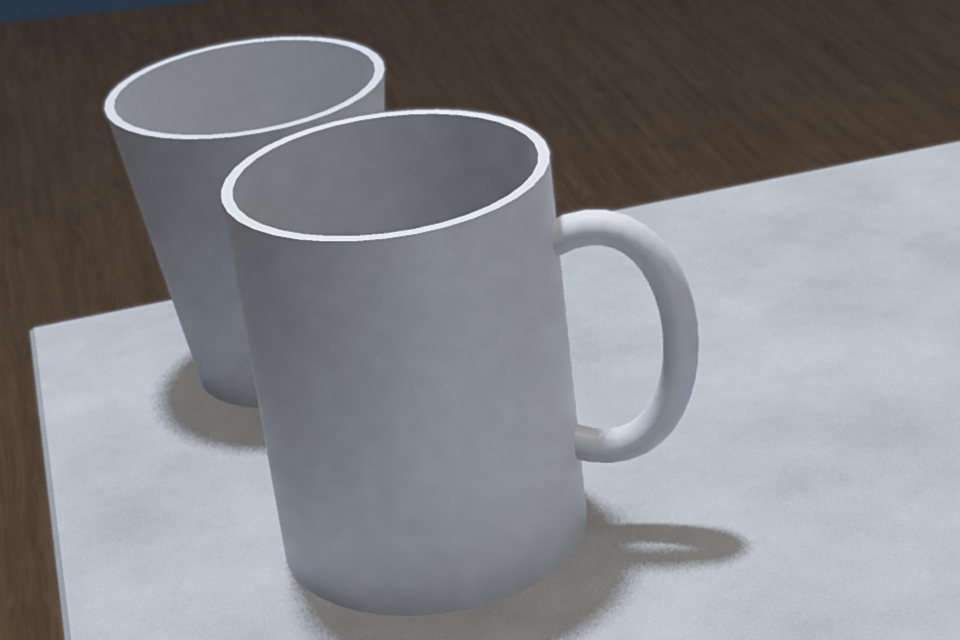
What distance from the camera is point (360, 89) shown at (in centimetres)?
71.6

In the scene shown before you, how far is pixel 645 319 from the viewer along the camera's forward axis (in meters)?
0.738

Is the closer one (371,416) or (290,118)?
(371,416)

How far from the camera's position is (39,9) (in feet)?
12.339

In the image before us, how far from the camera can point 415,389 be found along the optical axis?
55.9 cm

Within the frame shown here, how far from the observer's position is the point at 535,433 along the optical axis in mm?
582

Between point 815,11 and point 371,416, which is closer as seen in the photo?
point 371,416

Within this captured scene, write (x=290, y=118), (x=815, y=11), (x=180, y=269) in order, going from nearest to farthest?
(x=180, y=269) → (x=290, y=118) → (x=815, y=11)

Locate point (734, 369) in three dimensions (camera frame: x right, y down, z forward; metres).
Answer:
(0.083, 0.016, 0.698)

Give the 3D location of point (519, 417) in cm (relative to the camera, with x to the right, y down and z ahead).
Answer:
(1.1, 2.6, 57.6)

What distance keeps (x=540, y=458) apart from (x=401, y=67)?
2780 mm

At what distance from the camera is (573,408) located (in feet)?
1.984

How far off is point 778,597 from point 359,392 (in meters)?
0.128

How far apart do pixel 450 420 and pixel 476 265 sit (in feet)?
0.144

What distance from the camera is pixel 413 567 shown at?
0.584 meters

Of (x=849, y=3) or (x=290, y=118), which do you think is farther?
(x=849, y=3)

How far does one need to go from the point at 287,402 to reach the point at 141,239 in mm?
2295

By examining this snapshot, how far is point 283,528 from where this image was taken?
2.009 ft

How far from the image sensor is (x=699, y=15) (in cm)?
339.3

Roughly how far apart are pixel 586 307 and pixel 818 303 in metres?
0.081

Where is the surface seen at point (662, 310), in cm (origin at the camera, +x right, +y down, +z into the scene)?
(5.0, -0.3, 58.4)

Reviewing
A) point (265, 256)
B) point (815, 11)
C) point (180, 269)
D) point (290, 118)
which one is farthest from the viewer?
point (815, 11)
